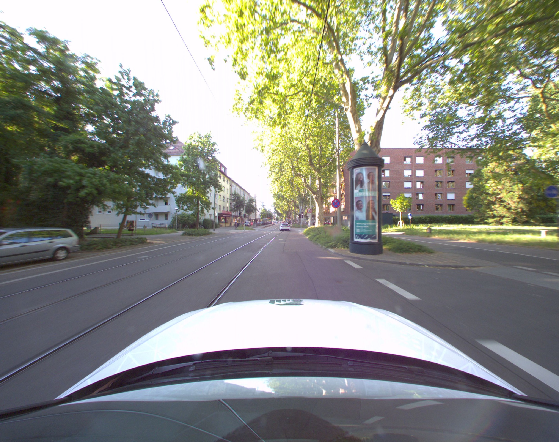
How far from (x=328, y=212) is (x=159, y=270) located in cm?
7050

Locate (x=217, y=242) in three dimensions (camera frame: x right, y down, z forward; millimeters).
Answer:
(-5002, 1697, 15765)

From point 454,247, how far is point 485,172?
34.6 metres

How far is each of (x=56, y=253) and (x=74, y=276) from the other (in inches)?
204

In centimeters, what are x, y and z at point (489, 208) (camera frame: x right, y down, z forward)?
(3409, -190, 3470)

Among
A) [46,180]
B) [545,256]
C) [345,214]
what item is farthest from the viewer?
[345,214]

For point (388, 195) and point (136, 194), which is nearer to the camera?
point (136, 194)

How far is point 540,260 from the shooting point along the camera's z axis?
25.0ft

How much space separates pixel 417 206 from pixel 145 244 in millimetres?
60236

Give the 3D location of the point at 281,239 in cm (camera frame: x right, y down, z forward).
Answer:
(-15, 173, 1834)

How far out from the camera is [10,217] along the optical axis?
13976 millimetres

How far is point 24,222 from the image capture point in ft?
47.5

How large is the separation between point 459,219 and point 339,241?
4972 centimetres

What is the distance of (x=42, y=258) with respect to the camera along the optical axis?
871 centimetres

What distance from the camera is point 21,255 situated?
8.03 m

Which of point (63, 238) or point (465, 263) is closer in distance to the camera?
point (465, 263)

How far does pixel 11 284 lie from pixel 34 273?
1.84m

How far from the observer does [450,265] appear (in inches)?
288

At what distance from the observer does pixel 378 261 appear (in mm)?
8362

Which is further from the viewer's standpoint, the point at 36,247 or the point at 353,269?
the point at 36,247

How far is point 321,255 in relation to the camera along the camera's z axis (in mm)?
9816

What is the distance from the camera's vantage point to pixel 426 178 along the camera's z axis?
5478cm

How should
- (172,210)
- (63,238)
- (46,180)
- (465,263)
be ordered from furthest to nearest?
(172,210) > (46,180) > (63,238) > (465,263)
